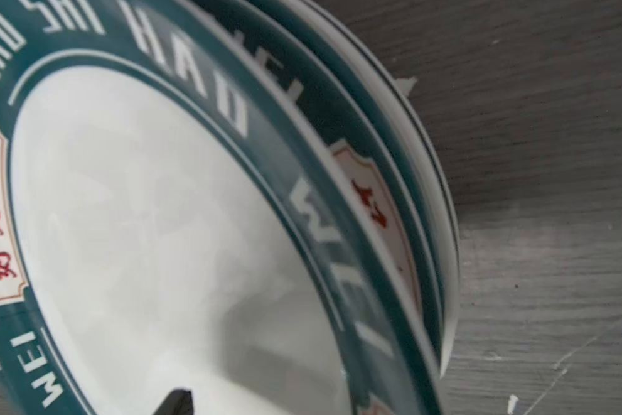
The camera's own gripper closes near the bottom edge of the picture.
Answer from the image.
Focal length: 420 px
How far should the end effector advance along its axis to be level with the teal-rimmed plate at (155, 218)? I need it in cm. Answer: ~2.7 cm.
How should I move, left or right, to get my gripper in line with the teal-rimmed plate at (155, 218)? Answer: Left.
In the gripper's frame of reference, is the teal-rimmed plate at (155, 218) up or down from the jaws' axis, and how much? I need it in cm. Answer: Up: 3.0 cm.
